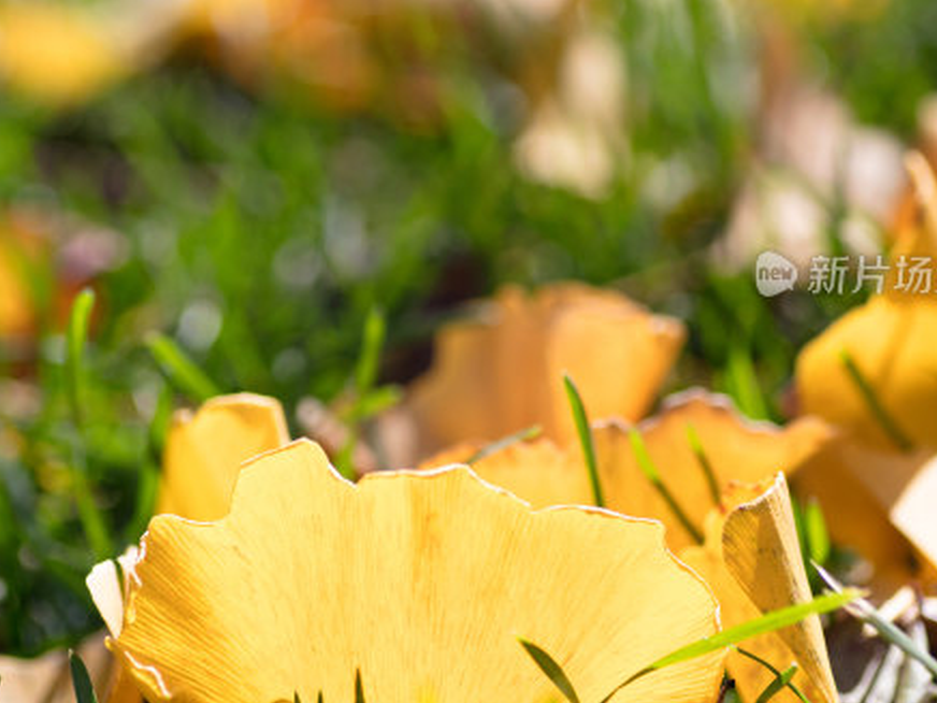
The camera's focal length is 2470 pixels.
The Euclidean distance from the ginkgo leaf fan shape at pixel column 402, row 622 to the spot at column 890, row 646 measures 6.9 centimeters.
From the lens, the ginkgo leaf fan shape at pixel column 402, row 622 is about 27.1 centimeters away.
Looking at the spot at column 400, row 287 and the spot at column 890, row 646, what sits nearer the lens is the spot at column 890, row 646.
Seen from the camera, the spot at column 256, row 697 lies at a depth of 27.8 centimeters.
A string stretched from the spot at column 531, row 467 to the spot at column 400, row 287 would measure 11.5 centimeters.
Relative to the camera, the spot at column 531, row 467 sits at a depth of 30.1 centimeters.
